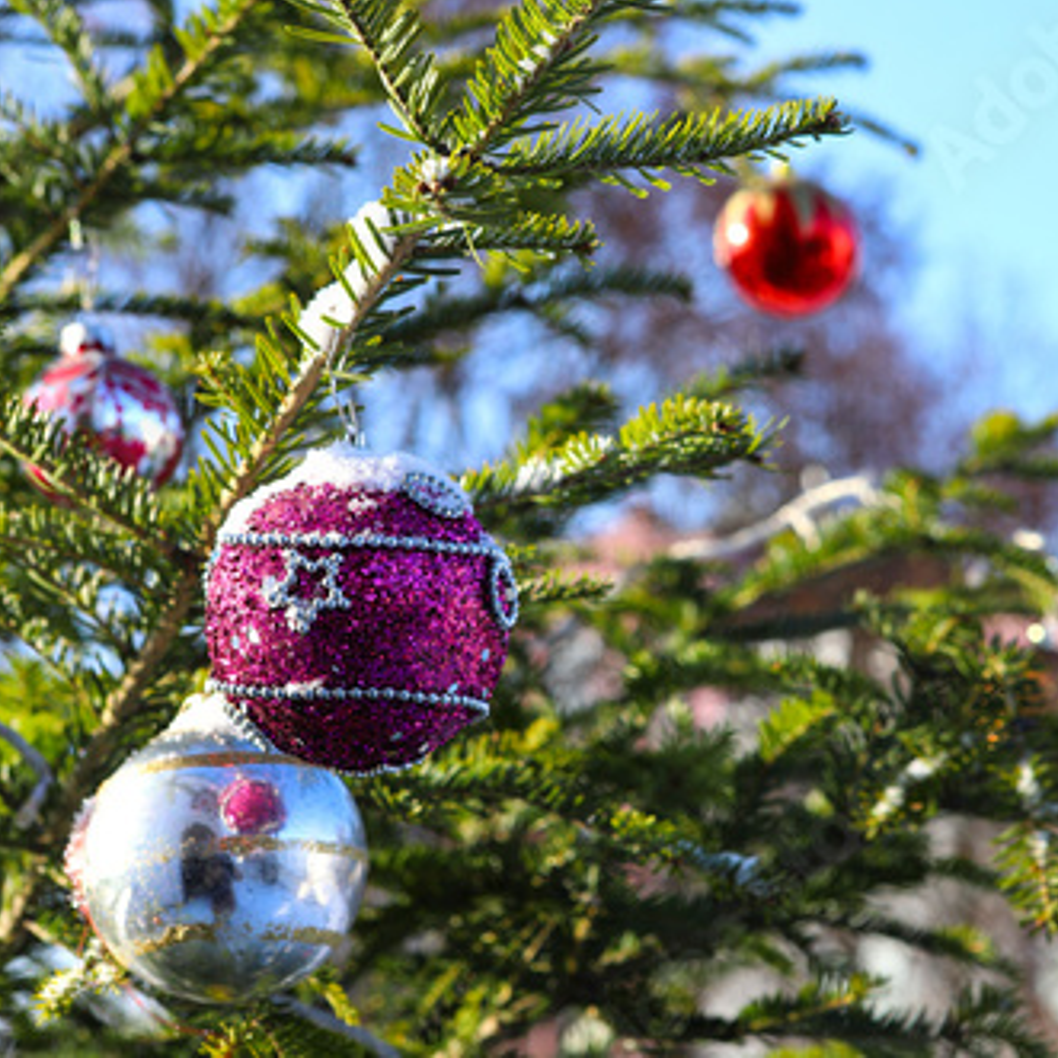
**Does the surface at (295, 823) lie beyond 30 cm of the camera?**
Yes.

**Can you tell me whether the pink glitter ornament at (359, 612) or the red ball ornament at (110, 404) is closer to the camera?**
Looks like the pink glitter ornament.

**the surface at (151, 567) vs the surface at (378, 477), which is further away**
That's the surface at (151, 567).

**Estimate the camera's range to the christmas tree branch at (669, 142). [cm]**
Somewhere near 59.2 cm.

**What depth does the camera see the surface at (321, 506) at? [cm]**
Depth: 61.5 cm.

**Judging from the image, how far is the pink glitter ornament at (359, 612) from the surface at (378, 477)? [cm]**
Around 3.8 cm.

**Tell me how far it is between the red ball ornament at (110, 404) and the christmas tree branch at (669, 142). [cm]**
roughly 31.4 cm

